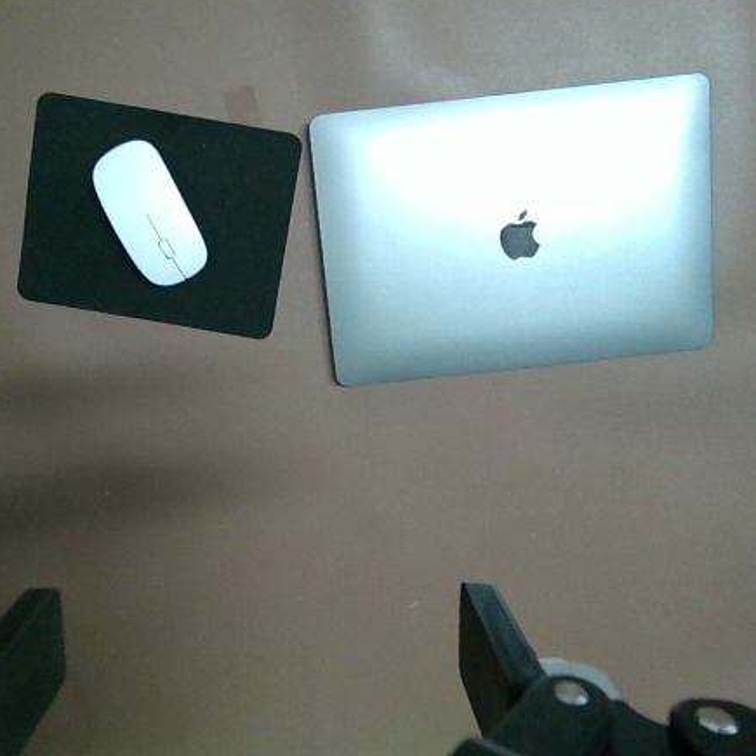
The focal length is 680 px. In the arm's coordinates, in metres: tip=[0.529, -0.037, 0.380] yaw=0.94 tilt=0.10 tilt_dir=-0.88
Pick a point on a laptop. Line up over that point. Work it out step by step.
Laptop: at (511, 235)
Spot straight below the gripper: (306, 337)
Offset right in the picture ~ 0.161 m
Offset up in the picture ~ 0.078 m
Picture right, in the arm's axes = (cos(yaw), sin(yaw)) = (cos(0.94), sin(0.94)) = (0.590, 0.808)
Picture up, in the arm's axes = (-sin(yaw), cos(yaw)) = (-0.808, 0.590)
Move = offset right * picture right + offset up * picture up = 0.161 * (0.590, 0.808) + 0.078 * (-0.808, 0.590) = (0.032, 0.176) m
Goal = tip + move = (0.529, -0.037) + (0.032, 0.176) = (0.561, 0.139) m
Distance to move = sqrt(0.032**2 + 0.176**2) = 0.179 m
Lined up before moving (within 0.02 m)? 0.179 >= 0.02, so no
